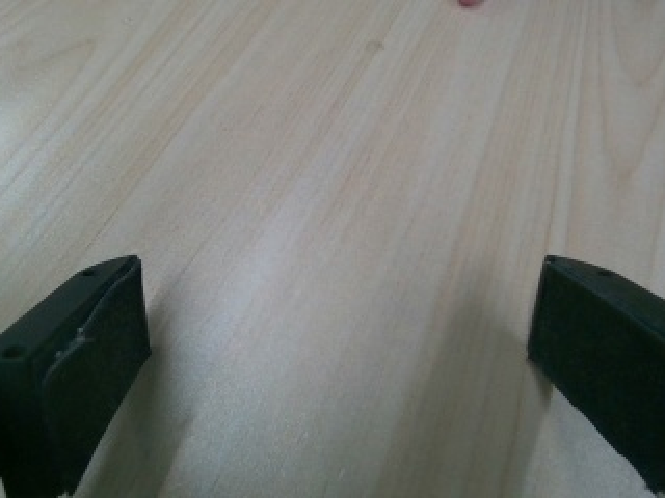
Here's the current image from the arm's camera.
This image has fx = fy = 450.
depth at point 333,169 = 12.5 cm
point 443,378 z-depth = 10.1 cm
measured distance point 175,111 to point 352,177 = 5.7 cm
